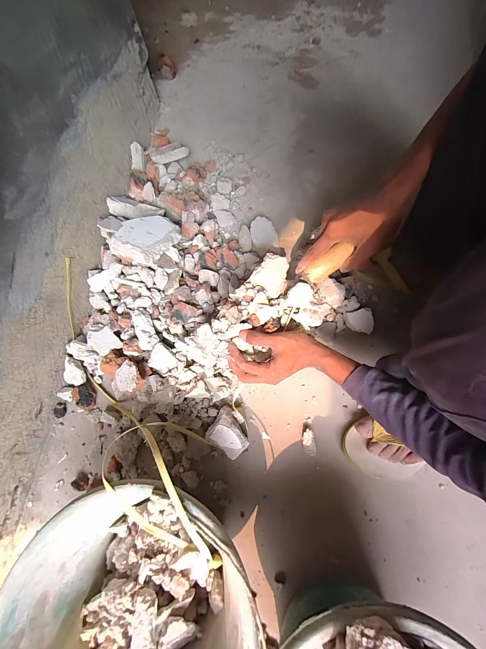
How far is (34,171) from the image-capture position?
38.0 cm

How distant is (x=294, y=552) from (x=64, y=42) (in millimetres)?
862

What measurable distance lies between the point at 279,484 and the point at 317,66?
3.356 feet

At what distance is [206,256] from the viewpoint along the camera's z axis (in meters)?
0.502

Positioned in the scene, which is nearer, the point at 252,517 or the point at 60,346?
the point at 252,517

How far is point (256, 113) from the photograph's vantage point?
65.5 cm

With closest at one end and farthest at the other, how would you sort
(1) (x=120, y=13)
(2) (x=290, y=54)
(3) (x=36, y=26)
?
(3) (x=36, y=26) < (1) (x=120, y=13) < (2) (x=290, y=54)

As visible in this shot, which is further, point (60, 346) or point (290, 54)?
point (290, 54)

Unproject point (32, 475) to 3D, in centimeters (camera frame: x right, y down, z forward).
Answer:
(-37.2, 26.5, 44.5)

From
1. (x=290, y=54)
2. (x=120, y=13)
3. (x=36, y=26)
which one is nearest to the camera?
(x=36, y=26)

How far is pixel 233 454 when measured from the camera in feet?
1.337

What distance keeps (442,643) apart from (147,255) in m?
0.563

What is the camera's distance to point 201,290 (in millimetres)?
459

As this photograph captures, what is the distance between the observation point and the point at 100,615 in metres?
0.324

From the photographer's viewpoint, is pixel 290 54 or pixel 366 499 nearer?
pixel 366 499

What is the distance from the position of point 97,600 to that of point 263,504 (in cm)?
24.9

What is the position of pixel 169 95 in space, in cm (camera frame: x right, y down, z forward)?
(-20.3, -62.9, 69.6)

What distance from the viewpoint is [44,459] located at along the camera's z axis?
462 millimetres

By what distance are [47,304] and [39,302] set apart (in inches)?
0.57

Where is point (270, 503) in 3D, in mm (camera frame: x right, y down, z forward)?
(46, 296, 419)

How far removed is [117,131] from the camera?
1.782 ft

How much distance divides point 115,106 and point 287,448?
762mm

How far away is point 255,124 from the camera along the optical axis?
25.39 inches
